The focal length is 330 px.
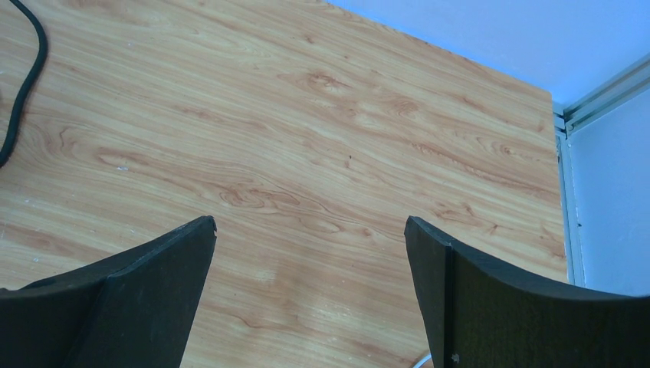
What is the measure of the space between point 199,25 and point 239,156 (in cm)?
19.4

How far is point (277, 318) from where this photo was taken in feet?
0.995

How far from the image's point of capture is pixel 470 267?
0.087 m

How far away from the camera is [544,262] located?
399 mm

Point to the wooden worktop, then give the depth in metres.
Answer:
[307,116], 0.403 metres

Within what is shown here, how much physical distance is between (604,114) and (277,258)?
55.6 cm

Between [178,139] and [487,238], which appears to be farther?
[487,238]

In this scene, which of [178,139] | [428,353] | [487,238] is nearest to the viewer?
[428,353]

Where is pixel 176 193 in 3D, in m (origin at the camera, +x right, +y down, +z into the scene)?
(-0.145, 0.012, 0.328)

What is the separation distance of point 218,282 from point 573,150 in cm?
58.7

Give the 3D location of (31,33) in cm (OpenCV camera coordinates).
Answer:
(-32.0, -16.4, 36.0)

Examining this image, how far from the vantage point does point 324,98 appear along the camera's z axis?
421mm

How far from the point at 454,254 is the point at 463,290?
1.2cm

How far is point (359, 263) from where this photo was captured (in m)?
0.344

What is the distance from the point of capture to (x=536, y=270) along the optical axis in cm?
39.2

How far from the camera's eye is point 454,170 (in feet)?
1.389

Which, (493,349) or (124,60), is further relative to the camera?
(124,60)

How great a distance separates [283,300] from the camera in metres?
0.311
